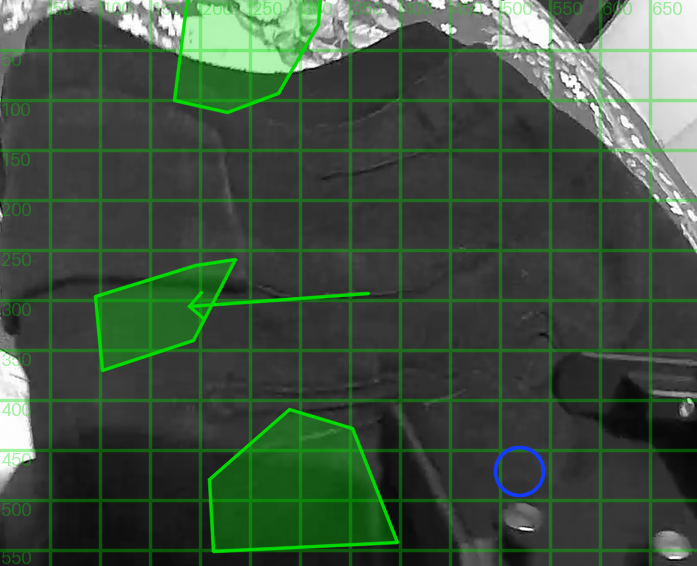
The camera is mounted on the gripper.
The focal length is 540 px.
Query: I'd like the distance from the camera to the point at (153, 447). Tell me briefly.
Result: Looks like 10.3 cm.
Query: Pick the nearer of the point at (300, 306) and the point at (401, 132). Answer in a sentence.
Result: The point at (300, 306) is in front.
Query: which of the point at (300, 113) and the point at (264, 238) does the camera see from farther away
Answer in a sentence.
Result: The point at (300, 113), it's more distant.
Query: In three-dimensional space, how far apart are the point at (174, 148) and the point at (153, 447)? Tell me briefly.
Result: ~7.7 cm
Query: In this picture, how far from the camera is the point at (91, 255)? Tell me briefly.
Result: Estimated at 11.3 cm.
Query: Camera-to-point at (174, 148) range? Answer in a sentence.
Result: The point at (174, 148) sits about 13.4 cm away.
